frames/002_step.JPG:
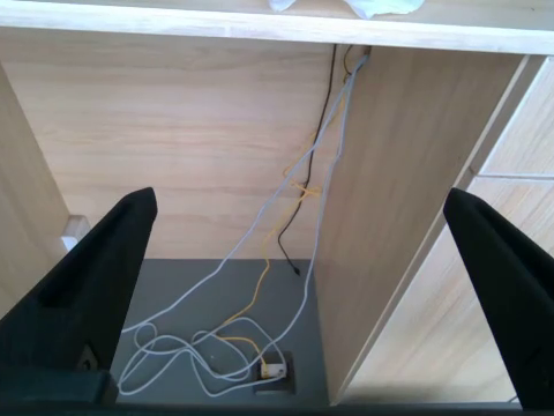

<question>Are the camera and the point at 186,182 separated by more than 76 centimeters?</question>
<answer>yes</answer>
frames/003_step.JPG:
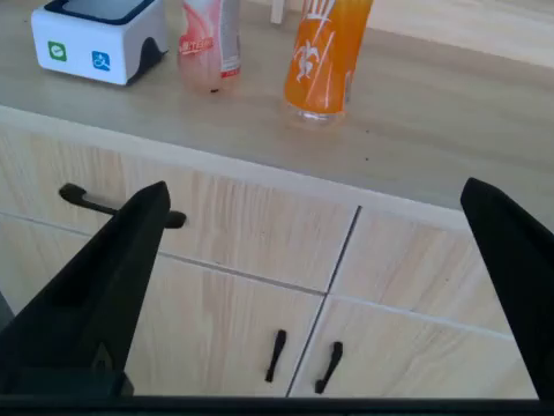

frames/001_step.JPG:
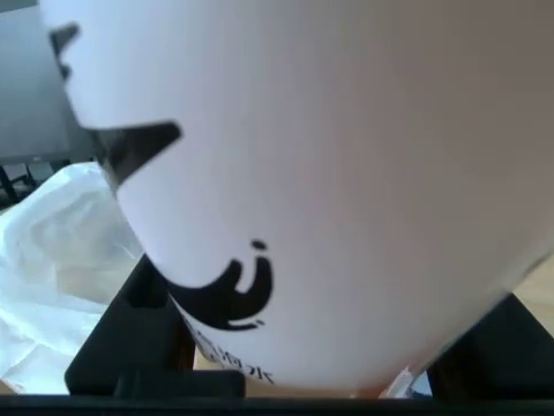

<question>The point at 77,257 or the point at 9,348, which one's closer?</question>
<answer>point at 9,348</answer>
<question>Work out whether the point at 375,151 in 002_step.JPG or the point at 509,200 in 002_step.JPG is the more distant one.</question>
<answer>point at 375,151 in 002_step.JPG</answer>
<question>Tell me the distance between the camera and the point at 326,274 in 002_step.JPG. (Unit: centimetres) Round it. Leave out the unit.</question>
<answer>106</answer>
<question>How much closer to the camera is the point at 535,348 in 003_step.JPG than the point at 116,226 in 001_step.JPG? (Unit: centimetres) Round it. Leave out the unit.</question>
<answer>44</answer>
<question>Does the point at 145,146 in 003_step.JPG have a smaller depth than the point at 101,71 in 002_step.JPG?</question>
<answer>yes</answer>
